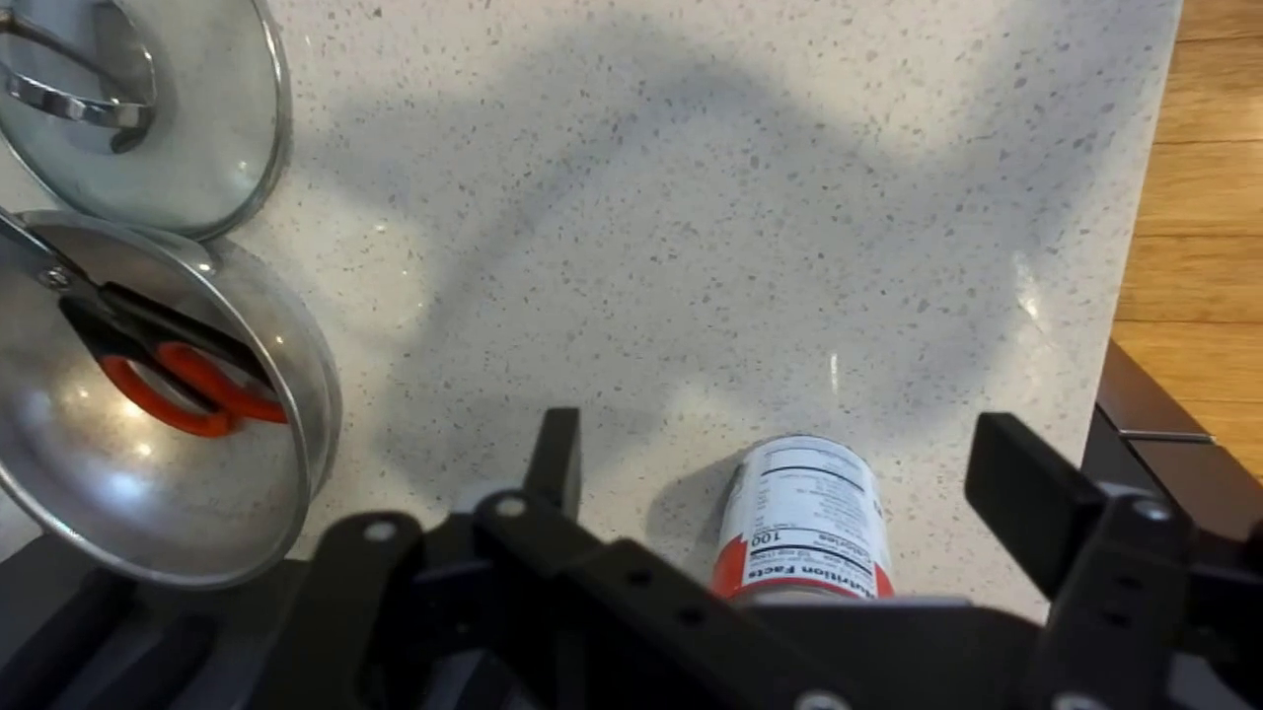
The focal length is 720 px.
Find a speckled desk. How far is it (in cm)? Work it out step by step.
Position in the image: (631, 296)
Edges: (230, 235), (1113, 308)
Span in the image = sqrt((1113 - 230)^2 + (308 - 235)^2) = 886 px
Actual span ≈ 41.5 cm
Distance = focal length * actual span / span in the image = 720 * 41.5 / 886 = 33.7 cm
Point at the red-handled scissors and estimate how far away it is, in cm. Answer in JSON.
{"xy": [212, 386], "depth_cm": 38.5}
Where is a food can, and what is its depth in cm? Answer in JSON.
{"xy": [804, 513], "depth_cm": 29.0}
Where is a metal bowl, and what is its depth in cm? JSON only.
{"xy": [118, 503], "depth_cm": 42.4}
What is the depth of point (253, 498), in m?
0.420
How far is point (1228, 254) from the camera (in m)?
1.156
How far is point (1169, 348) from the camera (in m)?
1.229
